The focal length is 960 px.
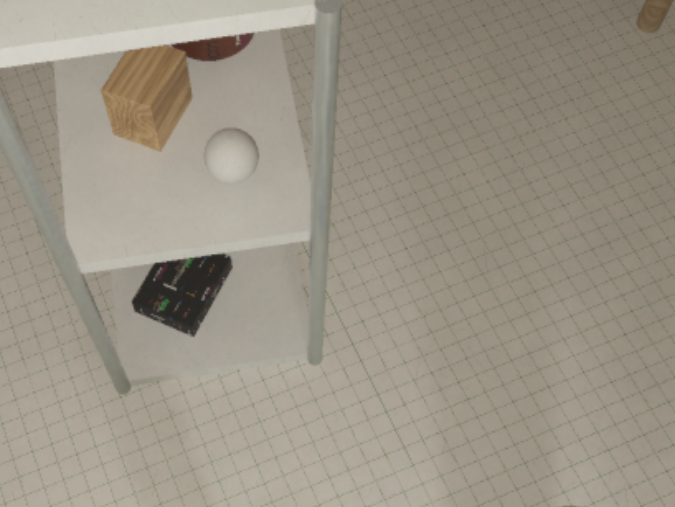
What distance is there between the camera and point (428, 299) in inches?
39.48

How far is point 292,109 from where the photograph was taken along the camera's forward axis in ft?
2.623

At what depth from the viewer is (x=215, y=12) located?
1.742 ft

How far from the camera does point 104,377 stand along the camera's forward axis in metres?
0.947

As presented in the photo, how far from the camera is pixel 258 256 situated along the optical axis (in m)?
1.004

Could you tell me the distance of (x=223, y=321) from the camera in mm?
966

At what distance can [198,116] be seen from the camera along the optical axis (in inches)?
31.24

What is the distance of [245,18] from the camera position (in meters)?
0.534

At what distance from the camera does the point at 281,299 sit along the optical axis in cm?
98.0
